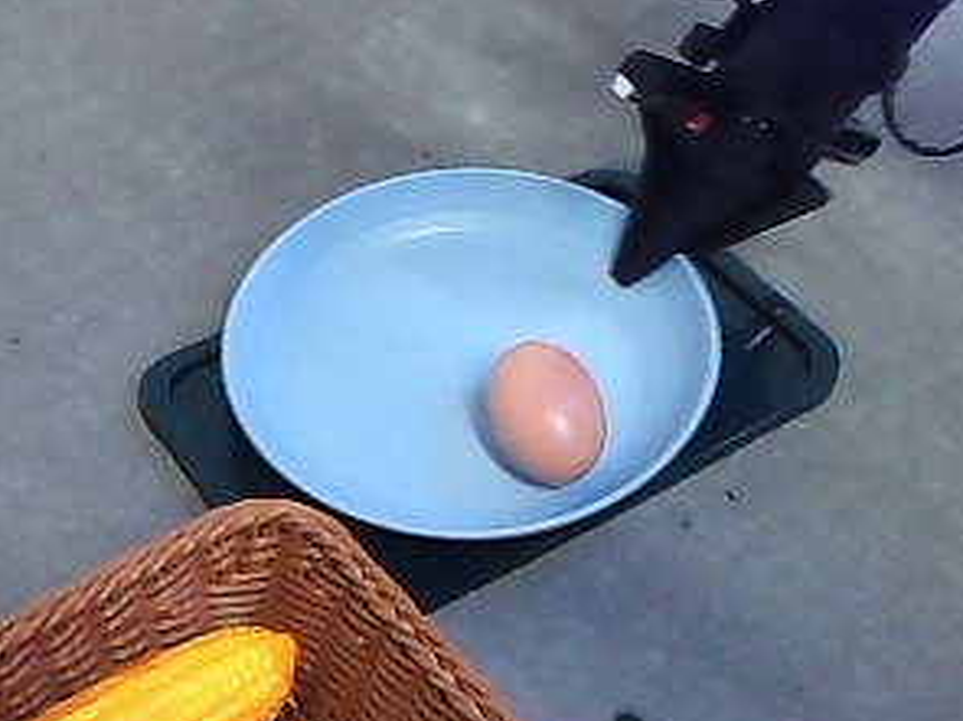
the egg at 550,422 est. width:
4.8cm.
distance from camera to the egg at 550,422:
59.1cm.
